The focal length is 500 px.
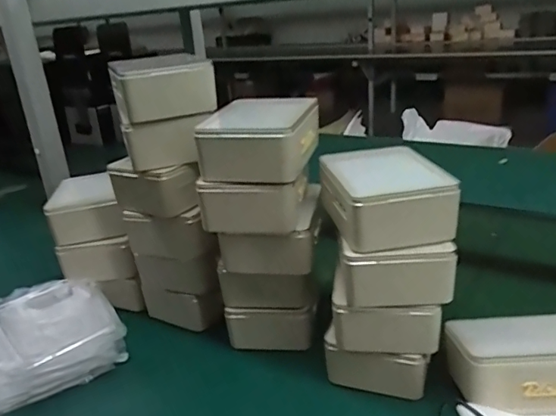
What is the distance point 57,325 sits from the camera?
0.608 m

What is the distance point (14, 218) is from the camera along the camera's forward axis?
1226 millimetres

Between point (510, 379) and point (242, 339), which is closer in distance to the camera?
point (510, 379)

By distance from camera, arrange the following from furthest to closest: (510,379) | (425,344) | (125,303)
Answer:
1. (125,303)
2. (425,344)
3. (510,379)

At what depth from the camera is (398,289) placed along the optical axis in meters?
0.465

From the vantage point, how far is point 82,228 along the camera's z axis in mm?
669

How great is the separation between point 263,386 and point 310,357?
0.229 ft

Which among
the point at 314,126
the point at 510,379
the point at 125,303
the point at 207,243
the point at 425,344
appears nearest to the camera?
the point at 510,379

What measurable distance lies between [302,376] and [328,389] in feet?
0.134

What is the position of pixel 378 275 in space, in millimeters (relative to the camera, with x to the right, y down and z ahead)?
(92, 62, 460)

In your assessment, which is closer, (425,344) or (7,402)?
(425,344)

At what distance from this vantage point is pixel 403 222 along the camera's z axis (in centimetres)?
44.9

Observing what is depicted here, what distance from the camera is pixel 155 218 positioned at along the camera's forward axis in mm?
607

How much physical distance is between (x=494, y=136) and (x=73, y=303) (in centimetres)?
150.5

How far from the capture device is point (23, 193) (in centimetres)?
140.1

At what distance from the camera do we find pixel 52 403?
22.32 inches

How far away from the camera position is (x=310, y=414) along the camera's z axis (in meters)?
0.553

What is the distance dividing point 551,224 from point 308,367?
0.538m

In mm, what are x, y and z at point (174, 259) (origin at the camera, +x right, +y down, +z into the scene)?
(-132, 65, 641)

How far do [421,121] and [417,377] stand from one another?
1662mm

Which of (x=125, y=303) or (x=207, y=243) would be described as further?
(x=125, y=303)

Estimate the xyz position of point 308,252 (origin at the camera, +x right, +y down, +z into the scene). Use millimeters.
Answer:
(33, 48, 538)

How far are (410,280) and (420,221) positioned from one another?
0.184 feet
